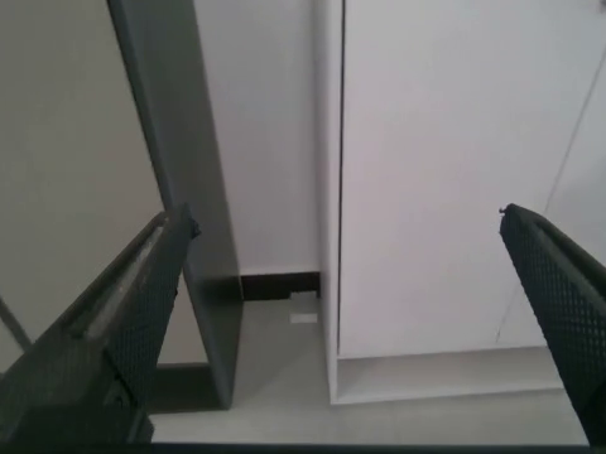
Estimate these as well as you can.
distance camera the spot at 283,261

98.3cm or so.

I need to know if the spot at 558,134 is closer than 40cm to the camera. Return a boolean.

false

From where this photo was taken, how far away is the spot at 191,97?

The camera is 60.9cm from the spot at 191,97.

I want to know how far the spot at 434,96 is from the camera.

That's 44.9cm.

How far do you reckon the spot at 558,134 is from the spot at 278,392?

It comes to 66.3cm.

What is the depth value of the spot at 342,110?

Approximately 45.2cm.

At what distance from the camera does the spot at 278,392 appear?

I'd say 82.4cm.

